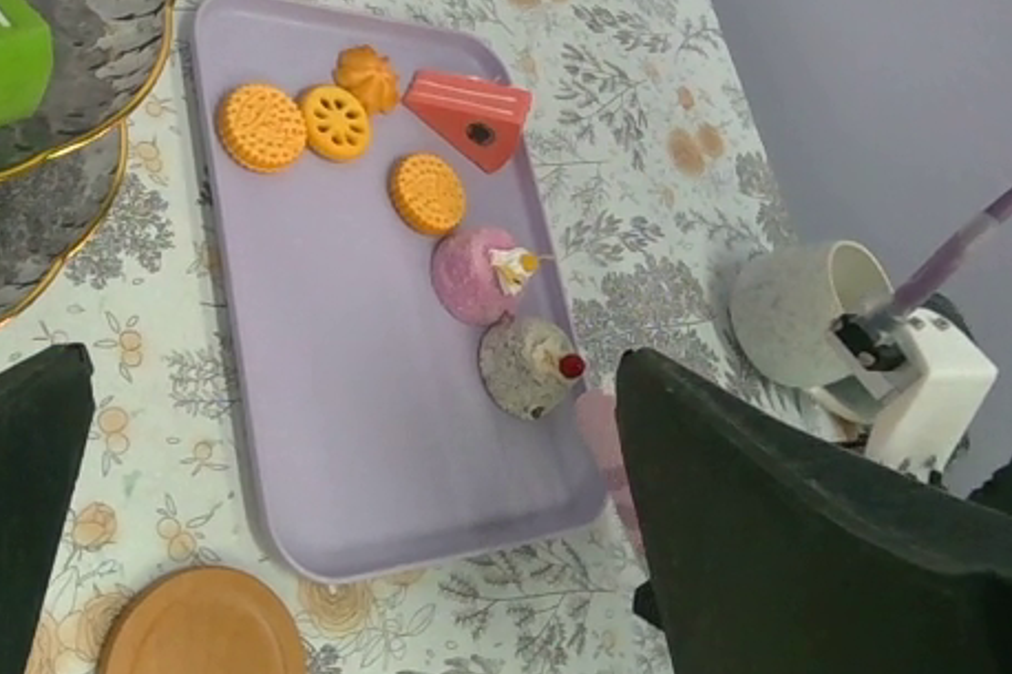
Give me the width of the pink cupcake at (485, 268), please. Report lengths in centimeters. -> 5.3 cm.
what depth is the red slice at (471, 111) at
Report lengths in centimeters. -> 55.3 cm.
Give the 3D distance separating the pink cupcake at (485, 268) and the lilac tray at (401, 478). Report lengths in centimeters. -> 12.0 cm.
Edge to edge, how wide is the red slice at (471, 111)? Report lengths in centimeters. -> 4.2 cm.
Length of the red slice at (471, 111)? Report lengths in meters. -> 0.069 m.
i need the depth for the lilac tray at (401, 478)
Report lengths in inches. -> 18.6 in.
